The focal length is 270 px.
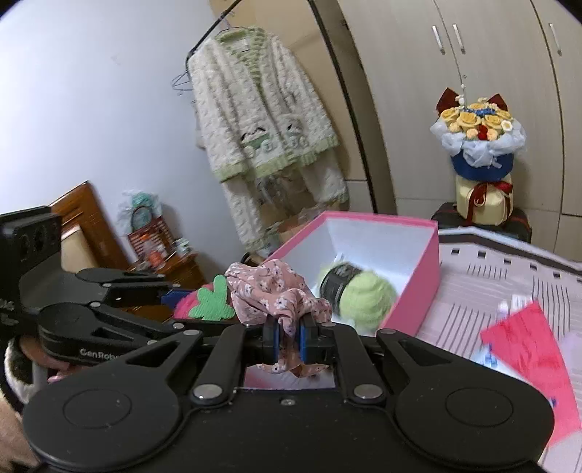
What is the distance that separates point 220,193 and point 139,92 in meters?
0.827

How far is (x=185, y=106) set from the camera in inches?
53.16

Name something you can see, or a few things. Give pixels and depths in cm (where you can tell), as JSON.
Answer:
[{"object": "knit cardigan", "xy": [255, 120], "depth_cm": 95.7}, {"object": "strawberry", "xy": [211, 300], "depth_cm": 19.0}, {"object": "red paper", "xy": [527, 349]}, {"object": "pink floral cloth", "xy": [273, 287], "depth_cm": 13.4}]

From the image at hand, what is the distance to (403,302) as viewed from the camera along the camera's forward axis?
0.257m

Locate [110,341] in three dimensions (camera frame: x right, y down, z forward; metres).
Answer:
(-0.094, 0.047, 0.116)

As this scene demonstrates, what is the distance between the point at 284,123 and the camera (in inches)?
40.96

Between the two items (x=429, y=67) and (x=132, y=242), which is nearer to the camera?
(x=429, y=67)

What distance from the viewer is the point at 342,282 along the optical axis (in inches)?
14.13

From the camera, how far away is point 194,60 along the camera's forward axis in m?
0.825

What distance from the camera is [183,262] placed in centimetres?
119.5

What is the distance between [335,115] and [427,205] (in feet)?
1.918

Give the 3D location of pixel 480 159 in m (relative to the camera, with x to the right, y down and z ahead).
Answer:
(0.473, -0.228, 0.511)

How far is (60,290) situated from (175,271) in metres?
1.088

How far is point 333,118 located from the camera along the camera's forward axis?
115.2 cm

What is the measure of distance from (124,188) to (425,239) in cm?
147.0

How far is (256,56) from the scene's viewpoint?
90.5 centimetres

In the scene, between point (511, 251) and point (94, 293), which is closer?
point (94, 293)

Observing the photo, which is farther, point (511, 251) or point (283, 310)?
point (511, 251)
